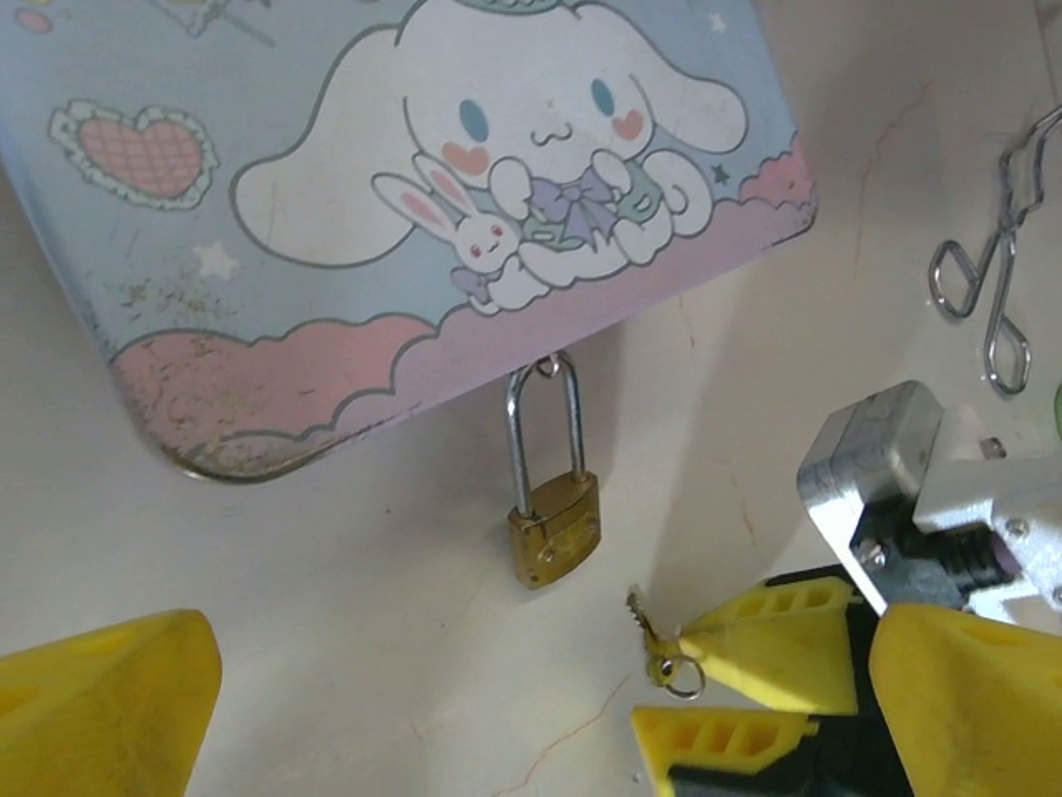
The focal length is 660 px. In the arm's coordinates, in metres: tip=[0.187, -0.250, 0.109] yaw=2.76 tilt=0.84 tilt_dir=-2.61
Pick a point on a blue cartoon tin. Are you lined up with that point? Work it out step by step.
Blue cartoon tin: pixel (415, 200)
Where the gripper would land if it went straight down: (340, 587)
Offset right in the picture ≈ -0.014 m (as if seen from straight overhead; perspective puts the point's pixel right of the landing spot)
Offset up in the picture ≈ 0.072 m
Picture right, in the arm's axes = (cos(yaw), sin(yaw)) = (cos(2.76), sin(2.76)) = (-0.928, 0.372)
Picture up, in the arm's axes = (-sin(yaw), cos(yaw)) = (-0.372, -0.928)
Move = offset right · picture right + offset up · picture up = -0.014 · (-0.928, 0.372) + 0.072 · (-0.372, -0.928) = (-0.014, -0.072) m
New position = tip + move = (0.187, -0.250) + (-0.014, -0.072) = (0.173, -0.322) m
Distance to move = √((-0.014)² + (-0.072)²) = 0.073 m
Lined up (within 0.02 m)? 0.073 ≥ 0.02, so no
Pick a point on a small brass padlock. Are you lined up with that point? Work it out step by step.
Small brass padlock: pixel (555, 532)
Where the gripper would land if it went straight down: (340, 587)
Offset right in the picture ≈ 0.054 m
Offset up in the picture ≈ 0.014 m
Picture right, in the arm's axes = (cos(yaw), sin(yaw)) = (cos(2.76), sin(2.76)) = (-0.928, 0.372)
Picture up, in the arm's axes = (-sin(yaw), cos(yaw)) = (-0.372, -0.928)
Move = offset right · picture right + offset up · picture up = 0.054 · (-0.928, 0.372) + 0.014 · (-0.372, -0.928) = (-0.055, 0.007) m
New position = tip + move = (0.187, -0.250) + (-0.055, 0.007) = (0.132, -0.243) m
Distance to move = √((-0.055)² + 0.007²) = 0.055 m
Lined up (within 0.02 m)? 0.055 ≥ 0.02, so no
